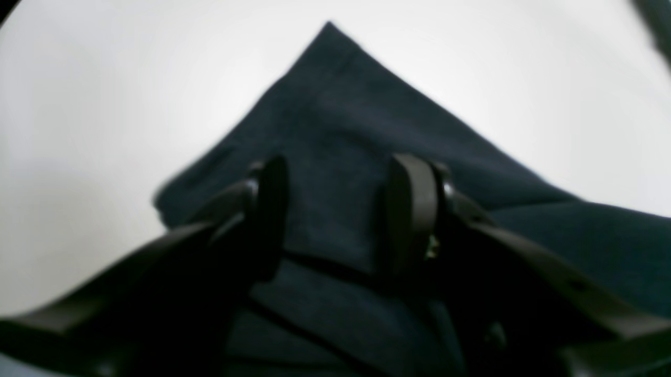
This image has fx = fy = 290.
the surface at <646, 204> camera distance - 4.8 in
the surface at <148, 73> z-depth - 6.2 in
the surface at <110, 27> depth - 6.7 in
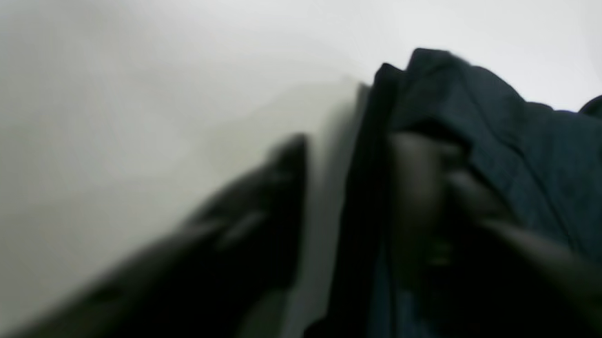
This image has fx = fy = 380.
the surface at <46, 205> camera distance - 4.8 in
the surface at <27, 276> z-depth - 4.8 in
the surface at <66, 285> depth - 4.9 in
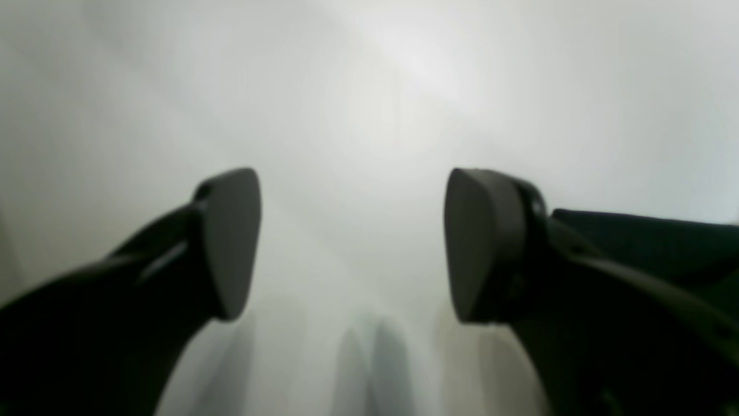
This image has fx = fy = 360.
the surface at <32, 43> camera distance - 8.1 in
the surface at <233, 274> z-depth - 3.5 in
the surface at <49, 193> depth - 7.3 in
